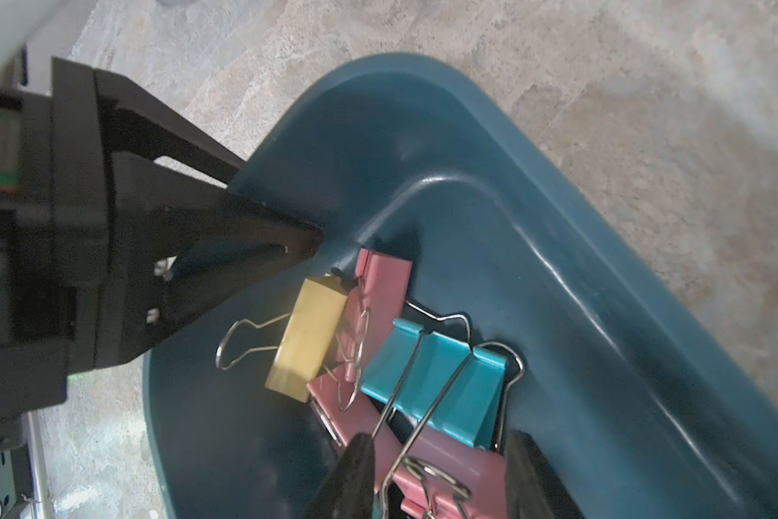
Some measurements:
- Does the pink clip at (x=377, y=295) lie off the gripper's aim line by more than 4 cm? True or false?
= false
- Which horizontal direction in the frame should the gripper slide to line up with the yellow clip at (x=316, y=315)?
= left
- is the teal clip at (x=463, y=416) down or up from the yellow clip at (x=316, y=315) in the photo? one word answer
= down
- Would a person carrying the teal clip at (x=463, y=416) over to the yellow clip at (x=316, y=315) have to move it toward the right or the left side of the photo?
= left
